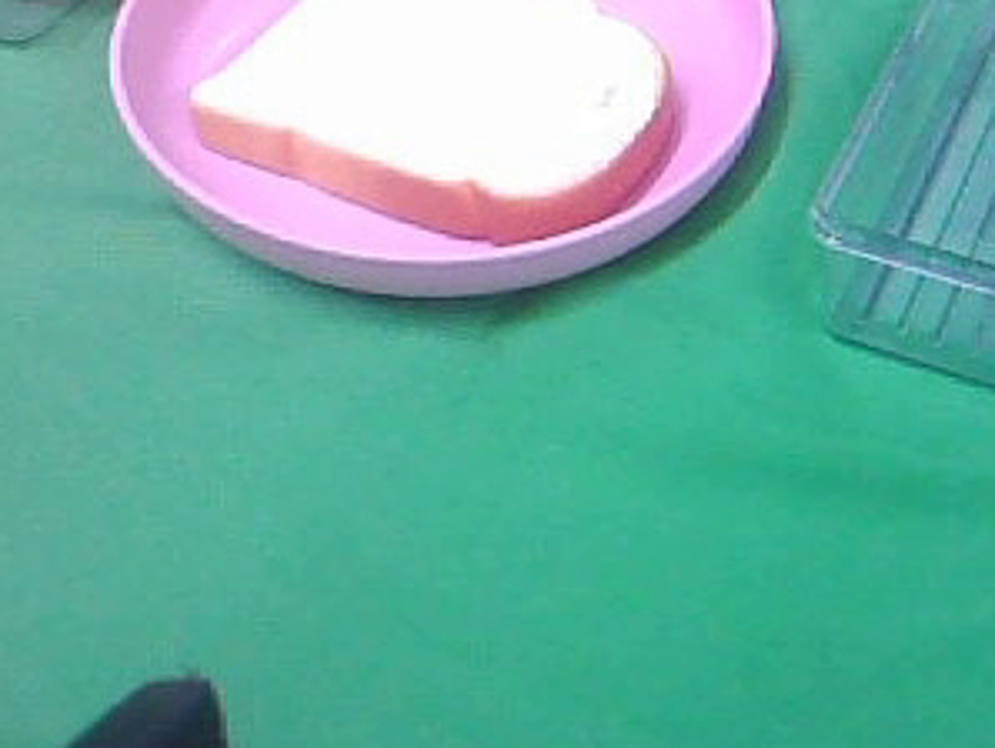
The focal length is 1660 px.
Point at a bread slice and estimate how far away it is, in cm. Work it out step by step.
Pixel: (462, 98)
Edges: (273, 26), (656, 164)
Size in pixels = sqrt((656 - 273)**2 + (164 - 26)**2) = 407 px
Physical size ~ 12.9 cm
Distance from the camera = focal length * physical size / size in pixels = 1660 * 12.9 / 407 = 52.6 cm
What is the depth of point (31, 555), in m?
0.427
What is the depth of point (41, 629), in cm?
41.3
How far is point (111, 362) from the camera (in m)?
0.469
